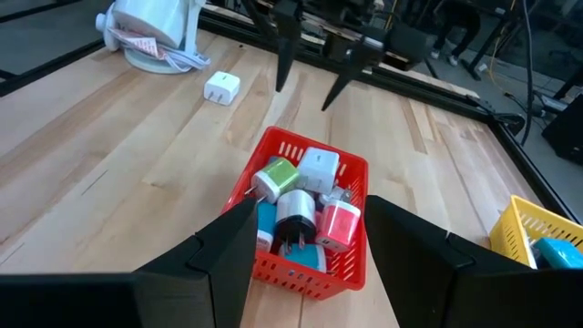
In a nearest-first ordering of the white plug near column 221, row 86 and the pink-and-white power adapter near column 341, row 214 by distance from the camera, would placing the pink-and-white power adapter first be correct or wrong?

Correct.

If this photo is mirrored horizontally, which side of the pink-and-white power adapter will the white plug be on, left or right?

Right.

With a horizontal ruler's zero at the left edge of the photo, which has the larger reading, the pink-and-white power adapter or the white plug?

The pink-and-white power adapter.

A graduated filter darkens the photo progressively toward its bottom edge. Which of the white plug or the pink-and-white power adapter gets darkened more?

The pink-and-white power adapter.

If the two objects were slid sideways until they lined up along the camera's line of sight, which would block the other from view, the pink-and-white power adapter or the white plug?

The pink-and-white power adapter.

